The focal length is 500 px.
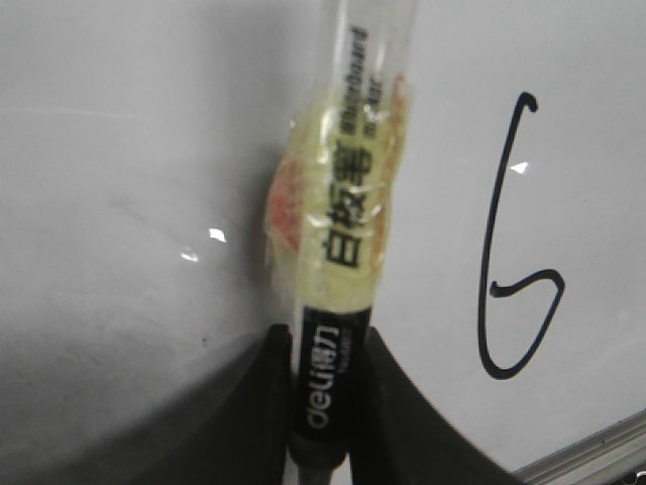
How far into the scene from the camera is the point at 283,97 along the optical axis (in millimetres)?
103

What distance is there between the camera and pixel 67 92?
0.284 feet

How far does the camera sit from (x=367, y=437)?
0.276 feet

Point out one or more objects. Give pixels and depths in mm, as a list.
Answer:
- black whiteboard marker [333, 334]: 88 mm

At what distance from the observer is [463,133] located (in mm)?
129

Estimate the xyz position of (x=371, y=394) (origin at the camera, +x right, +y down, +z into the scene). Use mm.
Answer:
(8, 29, 85)

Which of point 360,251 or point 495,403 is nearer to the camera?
point 360,251

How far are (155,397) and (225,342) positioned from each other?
1.8cm

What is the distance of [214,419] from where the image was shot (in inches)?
2.93

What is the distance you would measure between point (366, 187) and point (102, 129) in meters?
0.049

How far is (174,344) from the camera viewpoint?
107 millimetres

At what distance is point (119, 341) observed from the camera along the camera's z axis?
102 millimetres

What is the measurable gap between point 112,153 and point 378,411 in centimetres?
6.5

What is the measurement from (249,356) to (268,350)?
0.018m

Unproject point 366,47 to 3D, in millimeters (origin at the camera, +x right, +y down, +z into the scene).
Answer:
(7, -27, 77)

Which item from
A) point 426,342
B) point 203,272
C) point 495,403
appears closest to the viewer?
point 203,272

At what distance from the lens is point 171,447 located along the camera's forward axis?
11.3 cm

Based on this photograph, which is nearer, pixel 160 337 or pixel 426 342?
pixel 160 337
